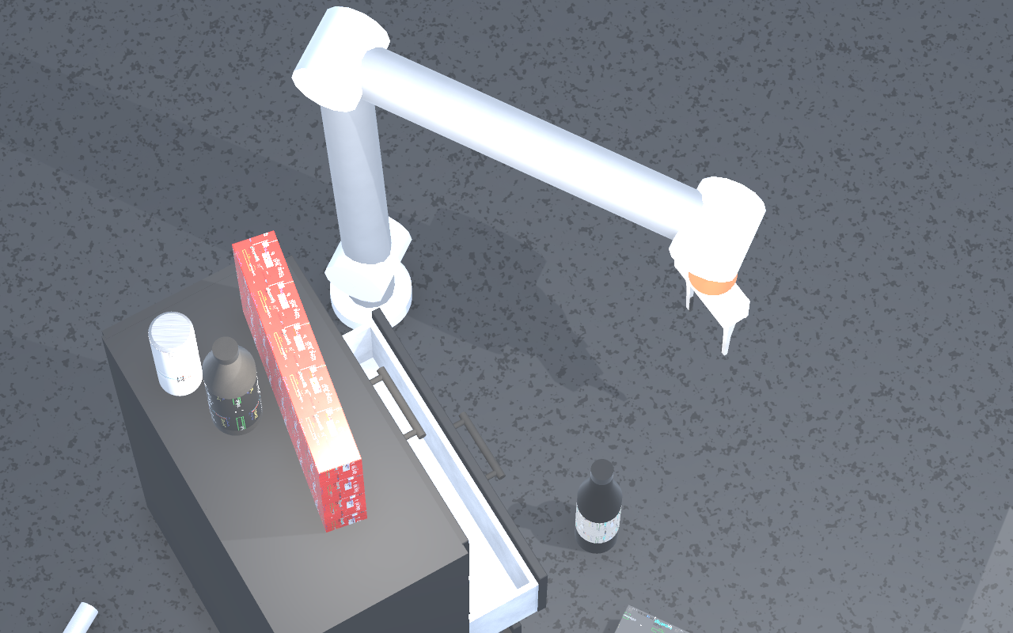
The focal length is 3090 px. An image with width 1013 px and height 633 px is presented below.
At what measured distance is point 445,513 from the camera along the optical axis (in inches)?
143.94

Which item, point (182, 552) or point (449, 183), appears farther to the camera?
point (449, 183)

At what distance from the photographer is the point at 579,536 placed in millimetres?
4195

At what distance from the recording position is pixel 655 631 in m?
4.107

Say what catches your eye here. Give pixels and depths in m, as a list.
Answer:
- bottle (598, 509): 4.084 m
- box (300, 381): 3.509 m

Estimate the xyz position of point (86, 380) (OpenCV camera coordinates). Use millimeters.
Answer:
(-588, 89, 4323)

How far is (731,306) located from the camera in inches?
151.32

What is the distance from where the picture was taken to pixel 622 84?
4529mm

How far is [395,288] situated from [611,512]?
1.613ft

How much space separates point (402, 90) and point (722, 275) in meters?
0.449

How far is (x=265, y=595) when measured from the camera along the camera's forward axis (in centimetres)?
359.6

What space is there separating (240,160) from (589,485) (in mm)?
781

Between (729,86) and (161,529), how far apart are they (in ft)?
3.487

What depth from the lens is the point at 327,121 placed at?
3.875 m

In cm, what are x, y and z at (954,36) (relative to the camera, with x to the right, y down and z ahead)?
(66.2, -41.5, 456.8)

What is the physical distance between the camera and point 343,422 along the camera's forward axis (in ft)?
11.443

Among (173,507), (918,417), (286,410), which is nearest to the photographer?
(286,410)

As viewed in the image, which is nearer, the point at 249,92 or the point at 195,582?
the point at 195,582
